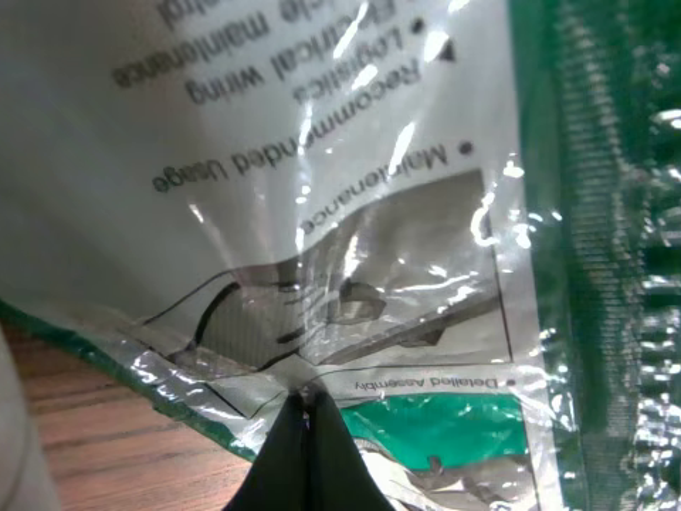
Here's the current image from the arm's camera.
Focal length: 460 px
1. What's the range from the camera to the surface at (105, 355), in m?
0.080 metres
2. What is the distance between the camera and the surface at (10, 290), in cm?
7.0 centimetres
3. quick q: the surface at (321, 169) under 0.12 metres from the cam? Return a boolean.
true
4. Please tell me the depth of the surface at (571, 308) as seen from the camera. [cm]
9.9 centimetres
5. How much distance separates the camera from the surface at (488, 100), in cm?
7.3 centimetres
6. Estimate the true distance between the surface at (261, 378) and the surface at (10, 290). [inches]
1.8 inches
